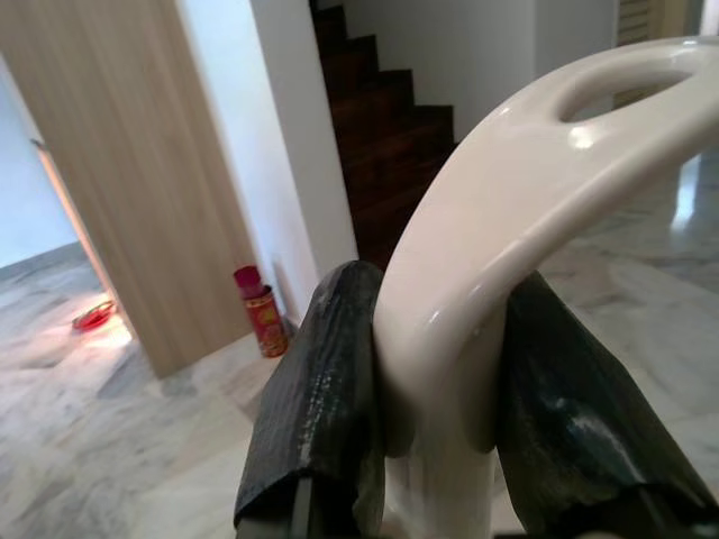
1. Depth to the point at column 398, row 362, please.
About 6.5 centimetres from the camera.
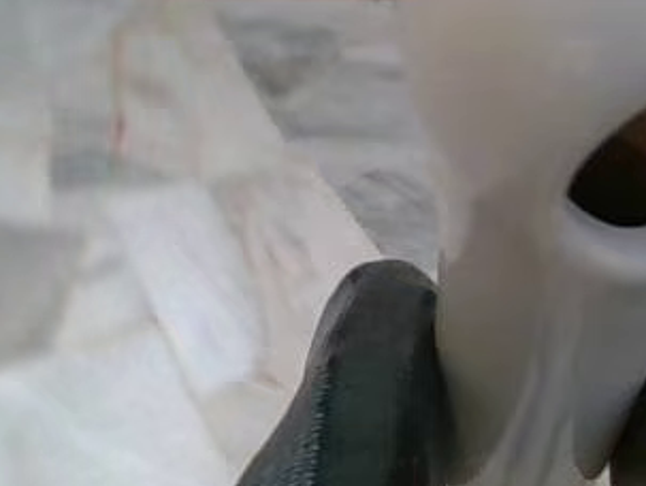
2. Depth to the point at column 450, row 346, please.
About 8.0 centimetres from the camera.
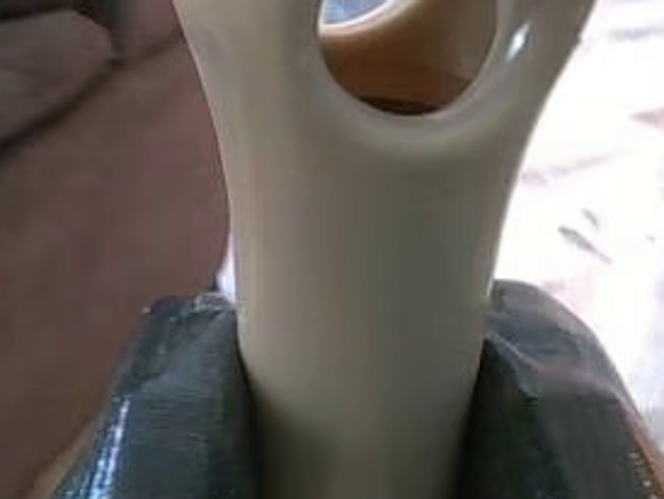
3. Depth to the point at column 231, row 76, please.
About 6.5 centimetres from the camera.
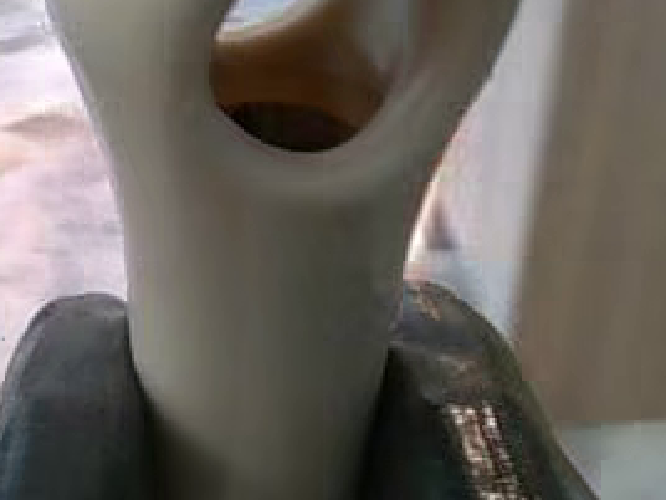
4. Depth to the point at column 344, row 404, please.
About 8.0 centimetres from the camera.
